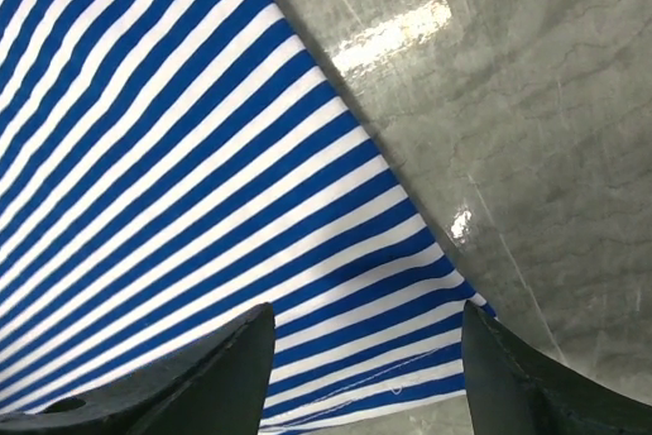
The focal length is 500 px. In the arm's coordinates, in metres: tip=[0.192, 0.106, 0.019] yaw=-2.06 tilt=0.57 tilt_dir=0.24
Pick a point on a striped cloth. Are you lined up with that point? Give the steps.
Striped cloth: at (176, 176)
Going straight down, the gripper lands at: (384, 297)
Error right in the image ~ -0.079 m
Error up in the image ~ 0.032 m
Image right, in the arm's axes = (cos(yaw), sin(yaw)) = (cos(-2.06), sin(-2.06)) = (-0.470, -0.883)
Image up, in the arm's axes = (-sin(yaw), cos(yaw)) = (0.883, -0.470)
Move = error right * image right + error up * image up = -0.079 * (-0.470, -0.883) + 0.032 * (0.883, -0.470) = (0.065, 0.055) m
New position = tip + move = (0.192, 0.106) + (0.065, 0.055) = (0.257, 0.161) m
Distance to move = sqrt(0.065**2 + 0.055**2) = 0.085 m
Lined up (within 0.02 m)? 0.085 >= 0.02, so no
